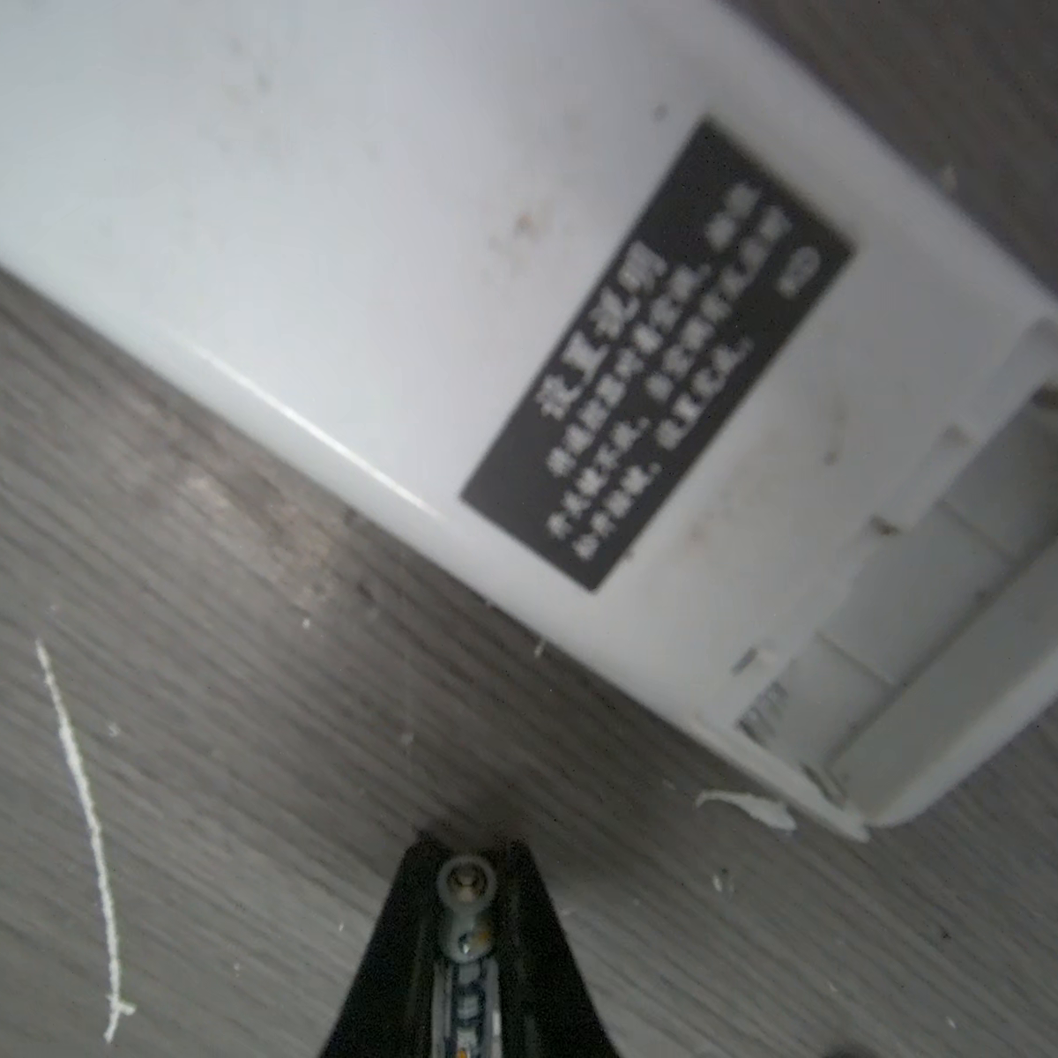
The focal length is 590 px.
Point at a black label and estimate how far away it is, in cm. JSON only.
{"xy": [727, 262], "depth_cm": 5.2}
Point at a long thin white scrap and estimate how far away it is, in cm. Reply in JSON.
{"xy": [69, 740], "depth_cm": 9.3}
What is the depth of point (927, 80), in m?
0.063
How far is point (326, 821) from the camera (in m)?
0.095
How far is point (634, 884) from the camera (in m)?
0.096
